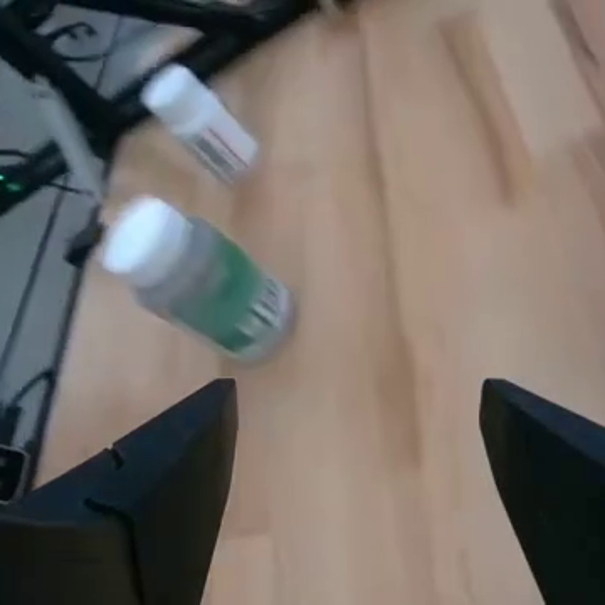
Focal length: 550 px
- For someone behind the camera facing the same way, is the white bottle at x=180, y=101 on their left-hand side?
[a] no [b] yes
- [b]
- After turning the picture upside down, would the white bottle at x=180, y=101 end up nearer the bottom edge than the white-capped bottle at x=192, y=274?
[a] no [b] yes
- [b]
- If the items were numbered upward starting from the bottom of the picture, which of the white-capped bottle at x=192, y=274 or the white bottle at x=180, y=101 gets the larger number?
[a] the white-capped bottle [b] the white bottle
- [b]
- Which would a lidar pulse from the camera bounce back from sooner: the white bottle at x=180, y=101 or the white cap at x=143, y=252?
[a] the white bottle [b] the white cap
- [b]
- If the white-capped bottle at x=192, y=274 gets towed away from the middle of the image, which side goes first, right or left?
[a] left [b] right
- [a]
